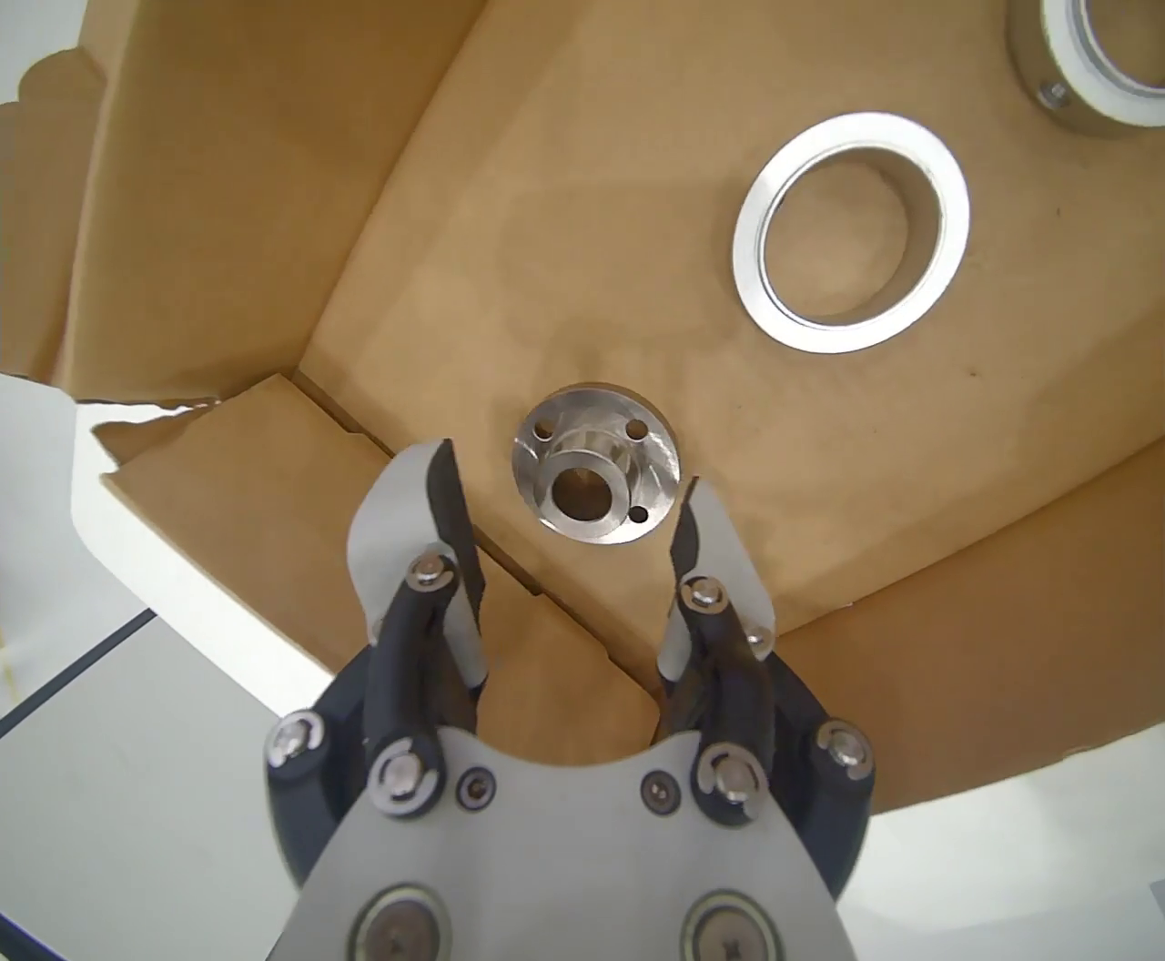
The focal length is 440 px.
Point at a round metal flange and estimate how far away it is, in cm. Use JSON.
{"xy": [596, 459], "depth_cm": 12.4}
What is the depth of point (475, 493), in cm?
16.8
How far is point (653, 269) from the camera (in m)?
0.116
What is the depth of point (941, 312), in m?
0.102
